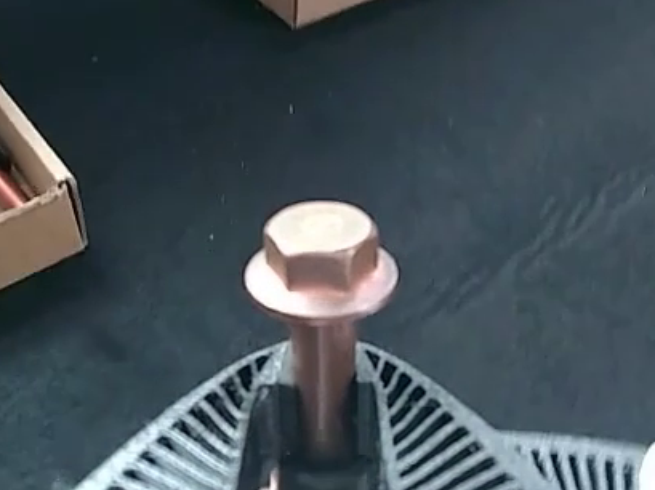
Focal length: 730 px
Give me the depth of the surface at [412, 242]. About 32.8 centimetres
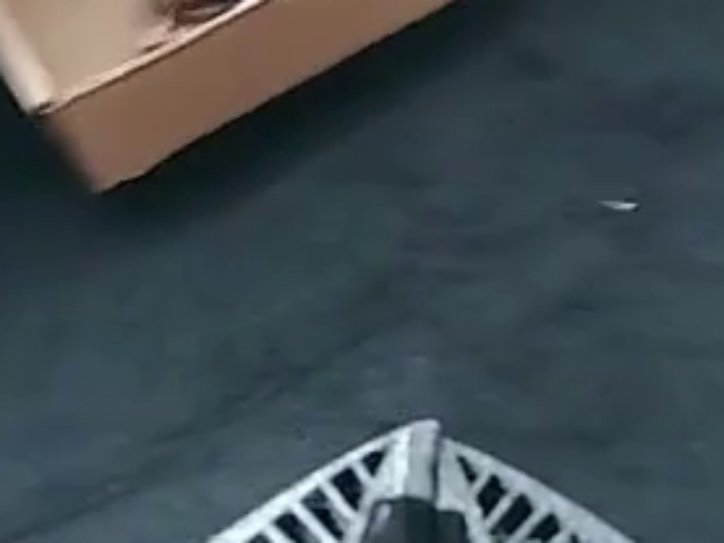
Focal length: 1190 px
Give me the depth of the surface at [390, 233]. About 37.3 centimetres
